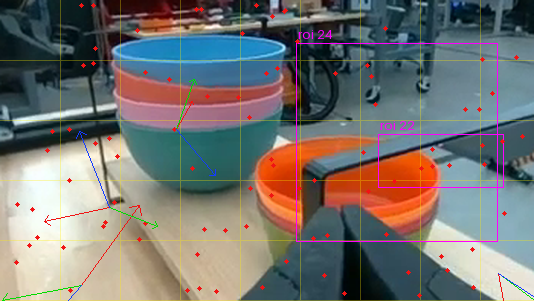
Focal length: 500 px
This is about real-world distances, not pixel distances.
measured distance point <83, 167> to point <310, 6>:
3.21 meters
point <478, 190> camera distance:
2.32 meters
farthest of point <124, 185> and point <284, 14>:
point <284, 14>
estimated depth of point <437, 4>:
3.82 meters
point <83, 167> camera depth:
0.64 meters
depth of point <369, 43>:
3.85 meters
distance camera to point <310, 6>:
3.61 meters
